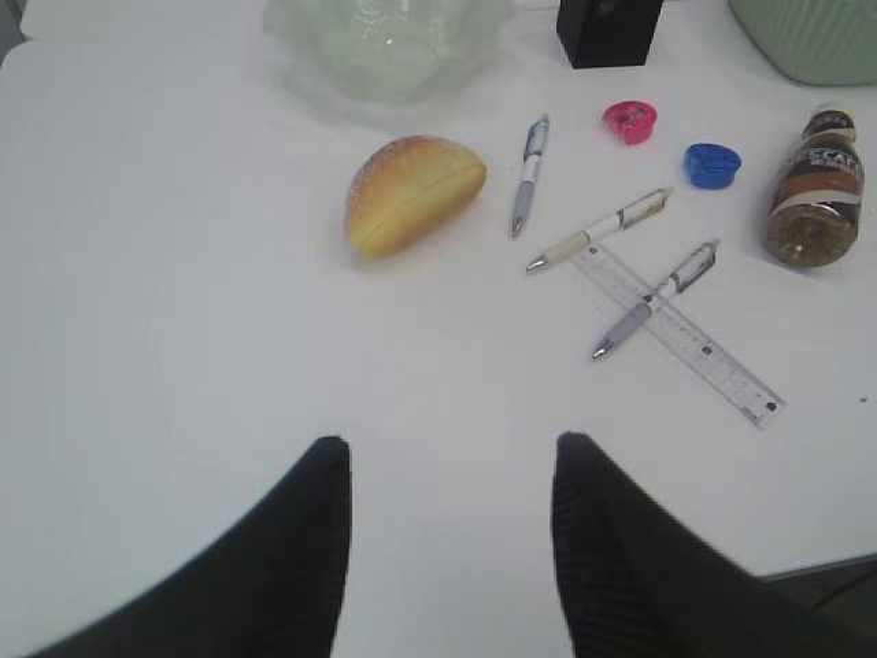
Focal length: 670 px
Q: If the pink sharpener seen at (632,119) were nudged slightly to the right in the image, would the gap between it and the bread seen at (421,178) in the photo shrink?
A: no
Q: To grab the bread seen at (421,178) from the side while staying clear of the pink sharpener seen at (632,119), approach from its right or left side, camera's view?
A: left
